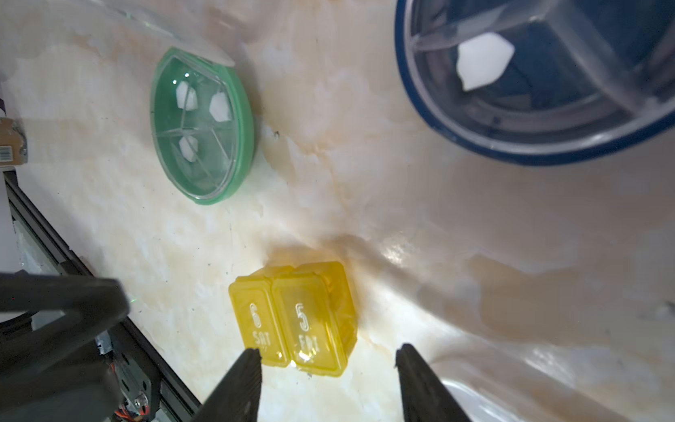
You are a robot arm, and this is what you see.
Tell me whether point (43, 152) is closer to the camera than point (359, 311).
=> no
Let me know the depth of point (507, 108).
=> 0.077 meters
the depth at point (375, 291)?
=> 0.121 meters
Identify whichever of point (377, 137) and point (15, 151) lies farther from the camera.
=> point (15, 151)
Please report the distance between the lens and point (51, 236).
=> 0.341 meters
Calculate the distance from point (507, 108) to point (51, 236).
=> 0.498 meters
